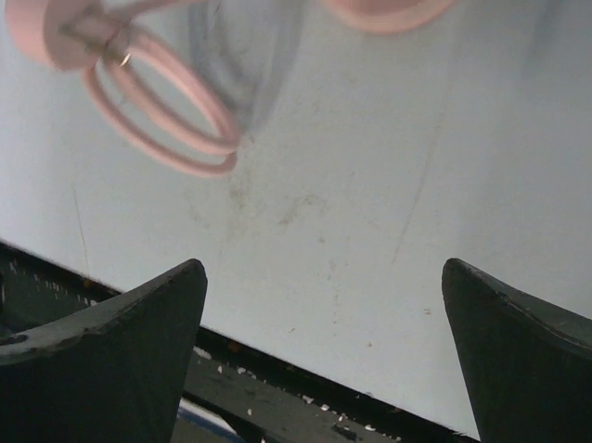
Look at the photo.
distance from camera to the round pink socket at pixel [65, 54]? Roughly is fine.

about 6 in

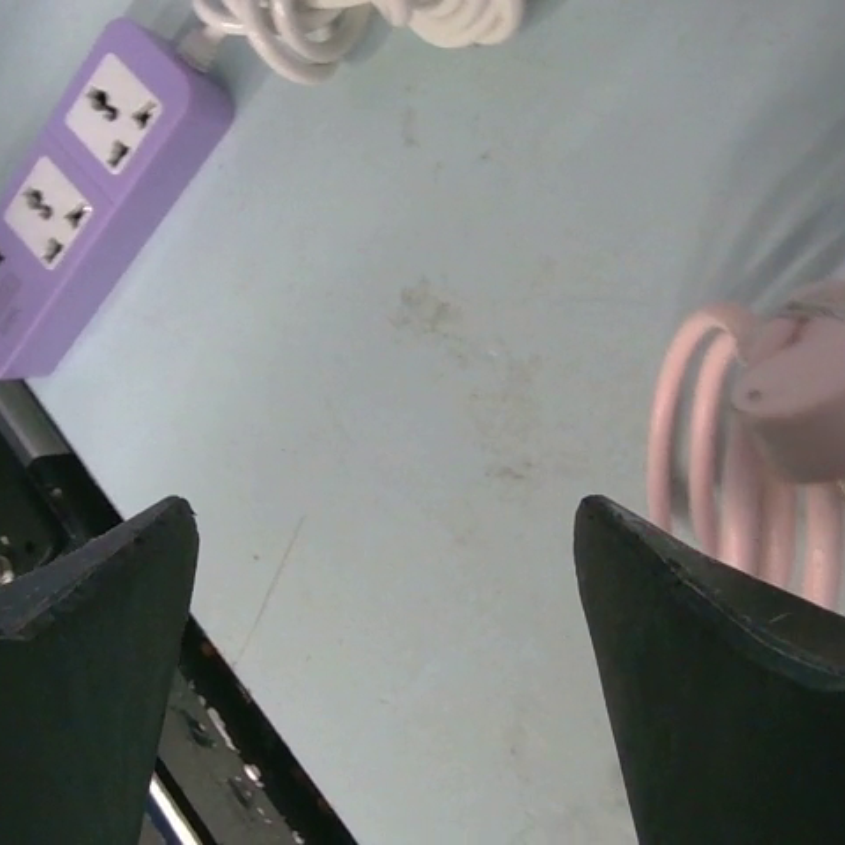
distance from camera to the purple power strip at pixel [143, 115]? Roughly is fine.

about 11 in

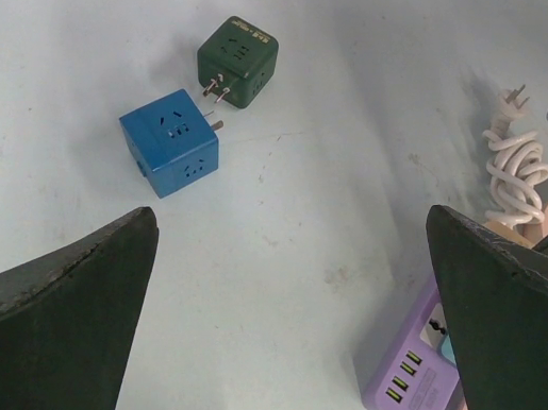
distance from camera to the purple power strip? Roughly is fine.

about 13 in

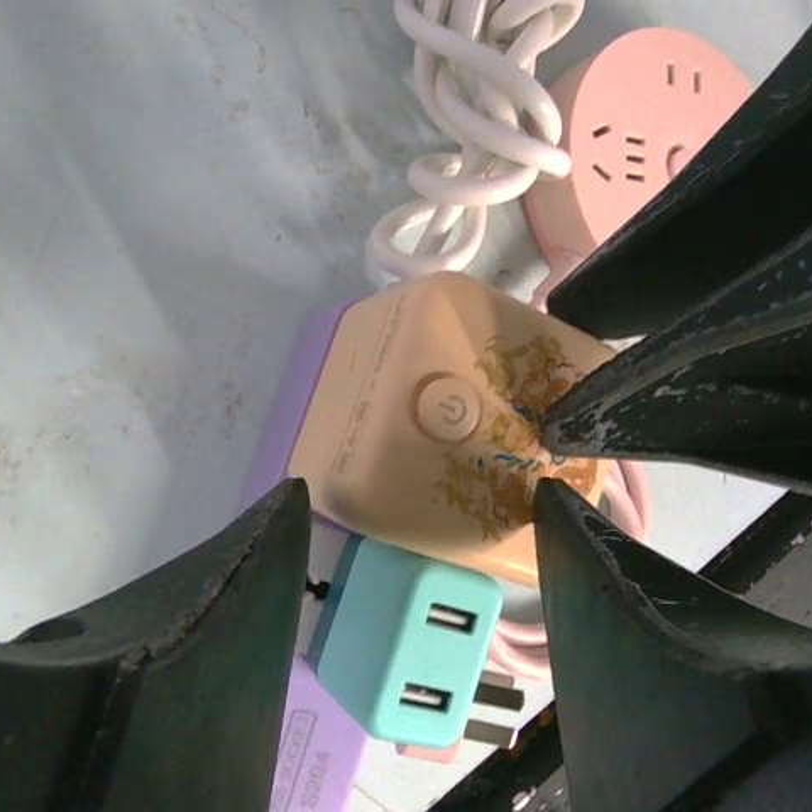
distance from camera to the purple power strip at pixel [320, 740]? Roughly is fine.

about 7 in

